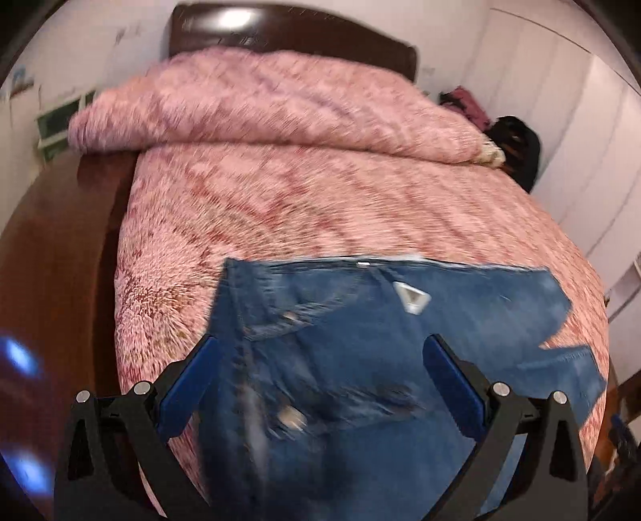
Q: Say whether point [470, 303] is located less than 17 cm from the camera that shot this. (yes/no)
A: no
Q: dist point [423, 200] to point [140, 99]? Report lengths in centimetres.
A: About 71.4 cm.
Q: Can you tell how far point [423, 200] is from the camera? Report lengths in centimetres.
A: It's 50.6 cm away.
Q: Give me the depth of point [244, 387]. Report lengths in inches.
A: Depth: 7.1 in.
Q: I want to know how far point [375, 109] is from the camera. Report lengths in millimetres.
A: I'd say 688 mm.
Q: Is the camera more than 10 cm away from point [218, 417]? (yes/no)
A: yes
